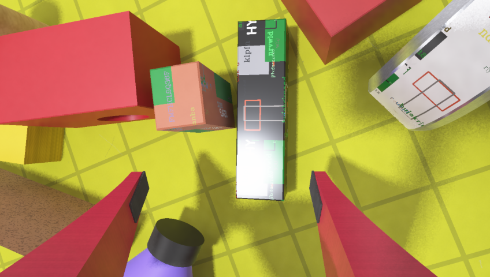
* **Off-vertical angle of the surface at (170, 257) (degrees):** 74
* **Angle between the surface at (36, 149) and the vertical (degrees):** 0
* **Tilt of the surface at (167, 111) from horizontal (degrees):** 0
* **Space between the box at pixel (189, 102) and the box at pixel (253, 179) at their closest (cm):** 0.7
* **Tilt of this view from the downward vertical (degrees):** 11
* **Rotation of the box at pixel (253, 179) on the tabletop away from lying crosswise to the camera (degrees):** 89
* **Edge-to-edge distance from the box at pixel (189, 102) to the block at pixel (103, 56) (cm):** 0.8
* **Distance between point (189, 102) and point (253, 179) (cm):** 5.8
